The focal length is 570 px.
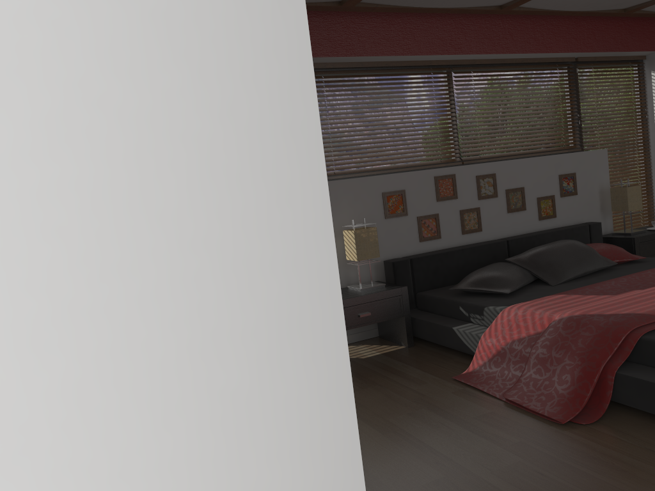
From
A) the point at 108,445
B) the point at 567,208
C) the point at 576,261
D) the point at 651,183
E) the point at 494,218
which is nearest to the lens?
the point at 108,445

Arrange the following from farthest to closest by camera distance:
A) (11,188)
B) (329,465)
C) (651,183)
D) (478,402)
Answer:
(651,183) > (478,402) > (329,465) > (11,188)

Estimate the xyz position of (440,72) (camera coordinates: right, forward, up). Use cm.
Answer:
(95, 479, 146)

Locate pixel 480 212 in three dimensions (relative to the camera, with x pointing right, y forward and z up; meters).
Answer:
(1.26, 4.66, 0.27)

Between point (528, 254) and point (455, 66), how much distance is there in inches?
72.1

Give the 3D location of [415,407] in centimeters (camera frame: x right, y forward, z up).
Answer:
(44, 285, -81)

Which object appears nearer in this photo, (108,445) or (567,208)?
(108,445)

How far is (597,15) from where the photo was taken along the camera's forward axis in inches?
195

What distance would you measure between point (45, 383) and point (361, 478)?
0.26 metres

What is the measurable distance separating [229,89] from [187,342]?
7.5 inches

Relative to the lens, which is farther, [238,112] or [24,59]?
[238,112]

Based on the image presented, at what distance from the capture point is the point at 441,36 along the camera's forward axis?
4.56 meters

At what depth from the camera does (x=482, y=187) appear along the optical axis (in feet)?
15.3

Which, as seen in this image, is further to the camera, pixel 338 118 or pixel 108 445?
pixel 338 118

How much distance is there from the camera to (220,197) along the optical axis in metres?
0.43

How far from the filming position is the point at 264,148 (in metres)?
0.44

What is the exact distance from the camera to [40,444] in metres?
0.38

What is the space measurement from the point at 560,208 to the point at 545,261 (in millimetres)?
1262

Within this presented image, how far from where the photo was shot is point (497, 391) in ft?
9.45

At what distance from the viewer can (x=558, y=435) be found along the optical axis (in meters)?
2.38

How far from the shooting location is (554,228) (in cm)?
485

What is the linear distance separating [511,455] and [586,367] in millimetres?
604

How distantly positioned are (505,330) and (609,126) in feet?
11.4
